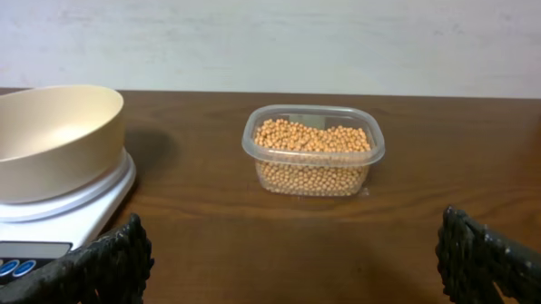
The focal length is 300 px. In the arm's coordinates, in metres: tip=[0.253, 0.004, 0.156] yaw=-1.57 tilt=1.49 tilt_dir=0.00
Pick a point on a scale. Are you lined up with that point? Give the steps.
Scale: at (49, 226)
Going straight down, the gripper lands: below the image
Gap right in the image ~ -0.231 m
Gap up in the image ~ 0.137 m
Image right, in the arm's axes = (cos(yaw), sin(yaw)) = (cos(-1.57), sin(-1.57)) = (0.001, -1.000)
Image up, in the arm's axes = (-sin(yaw), cos(yaw)) = (1.000, 0.001)
Move = gap right * image right + gap up * image up = -0.231 * (0.001, -1.000) + 0.137 * (1.000, 0.001) = (0.137, 0.231) m
New position = tip + move = (0.253, 0.004) + (0.137, 0.231) = (0.390, 0.235) m
Length of the move = sqrt(0.137**2 + 0.231**2) = 0.269 m
Lined up (within 0.02 m)? 0.269 >= 0.02, so no
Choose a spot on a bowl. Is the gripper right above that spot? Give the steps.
Bowl: at (61, 121)
Going straight down, the gripper lands: below the image
Gap right in the image ~ -0.286 m
Gap up in the image ~ 0.262 m
Image right, in the arm's axes = (cos(yaw), sin(yaw)) = (cos(-1.57), sin(-1.57)) = (0.001, -1.000)
Image up, in the arm's axes = (-sin(yaw), cos(yaw)) = (1.000, 0.001)
Move = gap right * image right + gap up * image up = -0.286 * (0.001, -1.000) + 0.262 * (1.000, 0.001) = (0.262, 0.286) m
New position = tip + move = (0.253, 0.004) + (0.262, 0.286) = (0.515, 0.290) m
Length of the move = sqrt(0.262**2 + 0.286**2) = 0.388 m
Lined up (within 0.02 m)? 0.388 >= 0.02, so no
